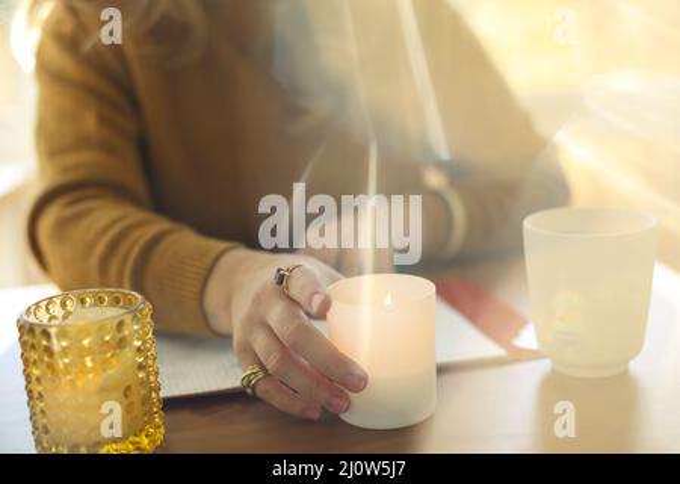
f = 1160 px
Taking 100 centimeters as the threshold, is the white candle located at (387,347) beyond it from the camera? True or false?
False
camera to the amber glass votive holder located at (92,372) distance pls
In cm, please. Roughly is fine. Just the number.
59
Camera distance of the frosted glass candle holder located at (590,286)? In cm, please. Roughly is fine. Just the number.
65
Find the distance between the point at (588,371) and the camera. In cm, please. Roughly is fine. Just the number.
67
